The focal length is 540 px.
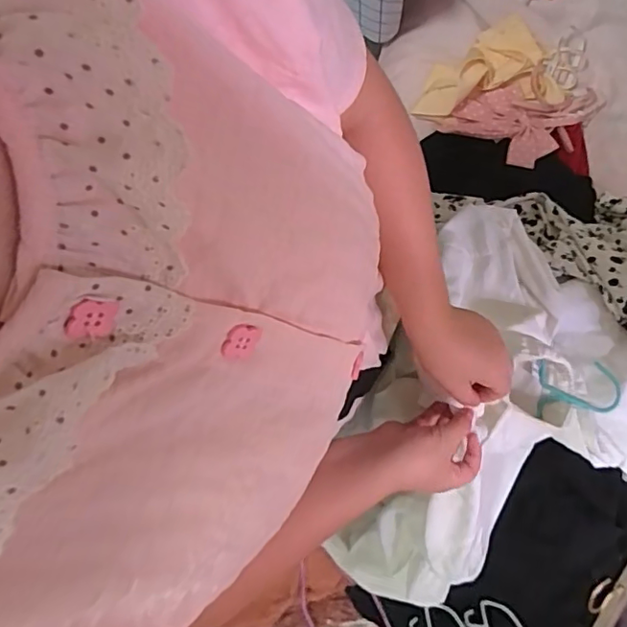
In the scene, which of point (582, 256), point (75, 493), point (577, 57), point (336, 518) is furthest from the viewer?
point (577, 57)

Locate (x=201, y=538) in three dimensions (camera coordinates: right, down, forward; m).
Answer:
(-0.043, 0.091, 0.258)

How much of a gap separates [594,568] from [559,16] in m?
0.84

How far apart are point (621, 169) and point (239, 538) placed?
34.04 inches

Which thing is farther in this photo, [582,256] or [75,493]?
[582,256]

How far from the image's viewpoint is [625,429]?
65.0 centimetres

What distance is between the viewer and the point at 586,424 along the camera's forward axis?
641mm

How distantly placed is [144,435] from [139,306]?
0.169 ft

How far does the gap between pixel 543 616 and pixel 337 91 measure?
0.72 meters

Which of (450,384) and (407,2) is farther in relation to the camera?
(407,2)

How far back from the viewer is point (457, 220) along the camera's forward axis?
68.1 centimetres

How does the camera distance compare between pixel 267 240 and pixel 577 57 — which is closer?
pixel 267 240

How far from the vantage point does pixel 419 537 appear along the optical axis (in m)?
0.69

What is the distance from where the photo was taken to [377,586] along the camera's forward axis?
75.2 cm

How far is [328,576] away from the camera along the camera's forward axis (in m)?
0.84

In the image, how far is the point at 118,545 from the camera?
23.5 centimetres

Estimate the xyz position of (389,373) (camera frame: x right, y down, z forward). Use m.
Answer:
(0.099, 0.067, 0.668)

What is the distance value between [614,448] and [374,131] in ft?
1.72

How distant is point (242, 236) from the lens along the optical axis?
8.94 inches

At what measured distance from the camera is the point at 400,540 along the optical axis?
70.7 centimetres

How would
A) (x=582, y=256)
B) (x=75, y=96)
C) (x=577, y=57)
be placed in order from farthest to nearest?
1. (x=577, y=57)
2. (x=582, y=256)
3. (x=75, y=96)

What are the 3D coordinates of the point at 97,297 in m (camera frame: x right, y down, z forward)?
(-0.072, -0.008, 0.202)

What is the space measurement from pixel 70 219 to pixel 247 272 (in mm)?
70
